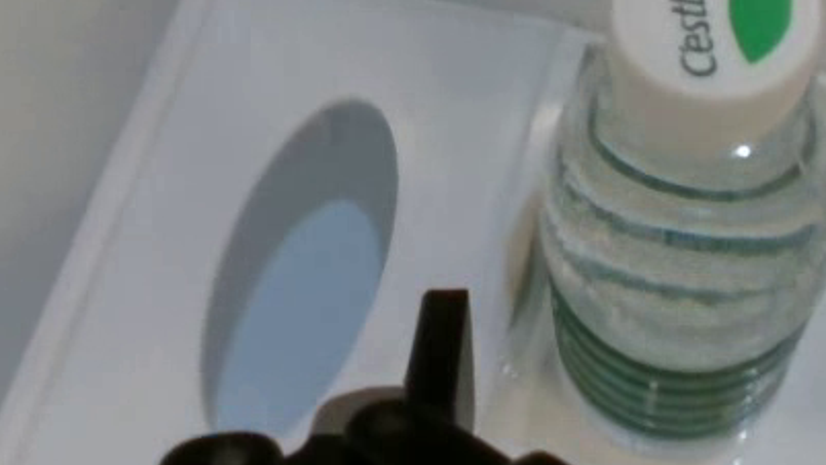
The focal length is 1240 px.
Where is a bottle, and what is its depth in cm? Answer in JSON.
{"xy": [693, 206], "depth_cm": 20.7}
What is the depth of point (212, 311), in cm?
29.7
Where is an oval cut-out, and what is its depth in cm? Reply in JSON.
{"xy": [311, 241], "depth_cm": 37.1}
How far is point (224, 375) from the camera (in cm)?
29.9
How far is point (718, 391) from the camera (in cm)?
26.6
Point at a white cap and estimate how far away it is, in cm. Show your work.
Pixel: (716, 27)
Edges: (609, 41), (820, 41)
Apparent size = 820 - 609 = 211 px
Real size ≈ 3.0 cm
Depth = focal length · real size / apparent size = 1240 · 3.0 / 211 = 17.6 cm
